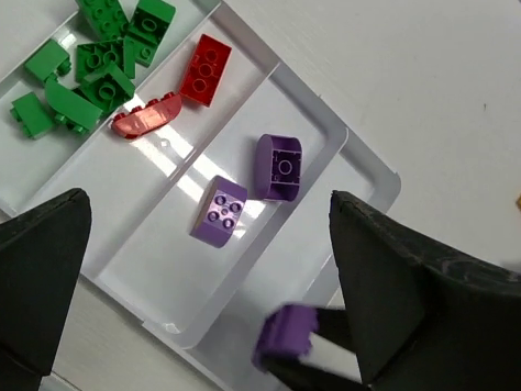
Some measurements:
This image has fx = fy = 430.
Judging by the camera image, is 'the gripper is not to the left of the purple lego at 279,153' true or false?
false
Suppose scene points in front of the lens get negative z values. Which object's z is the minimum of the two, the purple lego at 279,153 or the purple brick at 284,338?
the purple lego
